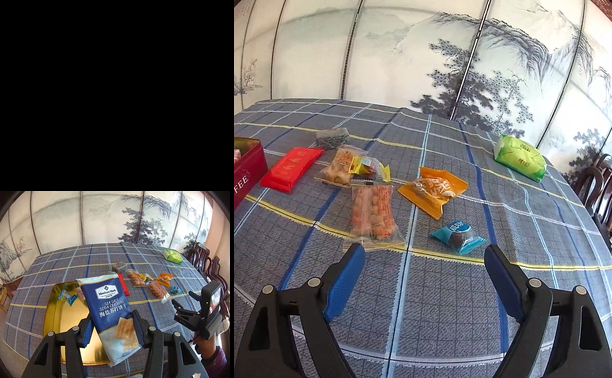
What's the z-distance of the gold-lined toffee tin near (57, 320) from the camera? Roughly 219 mm
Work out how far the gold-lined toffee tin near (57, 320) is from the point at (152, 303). Roughly 316 mm
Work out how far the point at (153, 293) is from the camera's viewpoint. Roughly 308 mm
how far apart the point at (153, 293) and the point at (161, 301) Roughly 45 mm
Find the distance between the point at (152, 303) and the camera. Roughly 279 mm
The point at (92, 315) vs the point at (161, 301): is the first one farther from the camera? No
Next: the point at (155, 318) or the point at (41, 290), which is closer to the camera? The point at (155, 318)
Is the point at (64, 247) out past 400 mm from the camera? Yes
